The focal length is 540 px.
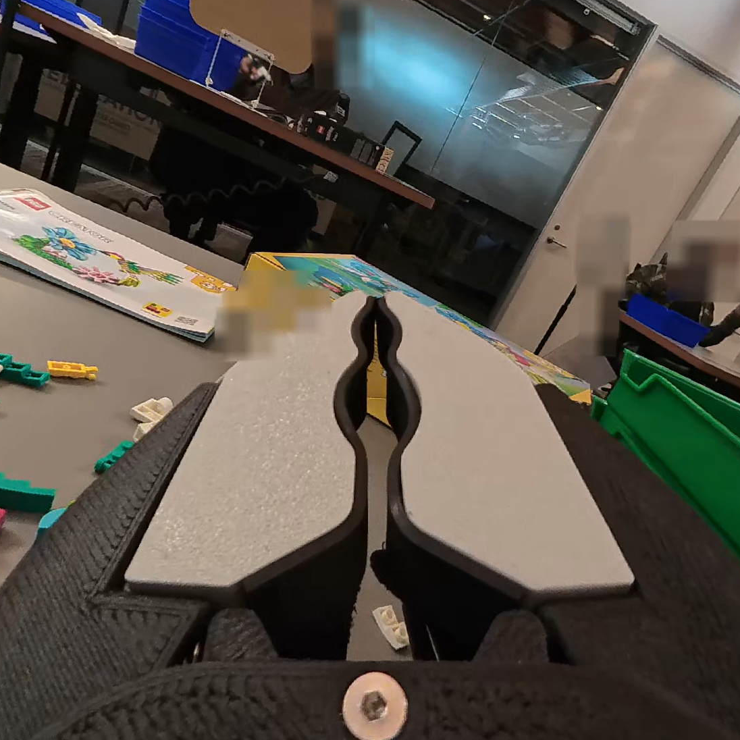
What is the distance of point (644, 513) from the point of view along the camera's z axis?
73mm

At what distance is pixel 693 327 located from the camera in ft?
7.199

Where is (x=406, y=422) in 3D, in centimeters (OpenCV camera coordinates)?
(0.7, 0.9, 9.8)

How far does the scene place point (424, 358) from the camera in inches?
3.91

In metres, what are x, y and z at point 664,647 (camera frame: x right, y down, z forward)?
(0.031, 0.029, 0.060)

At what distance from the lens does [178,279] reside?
1.443 ft

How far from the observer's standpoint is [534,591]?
0.211ft

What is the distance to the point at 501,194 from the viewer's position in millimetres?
3846

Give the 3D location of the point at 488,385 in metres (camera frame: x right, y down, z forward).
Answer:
(0.020, 0.002, 0.093)

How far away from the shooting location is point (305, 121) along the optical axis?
1576mm

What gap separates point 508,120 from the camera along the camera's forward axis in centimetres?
363.2

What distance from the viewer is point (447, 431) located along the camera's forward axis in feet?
0.279

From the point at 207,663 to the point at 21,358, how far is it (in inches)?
10.18
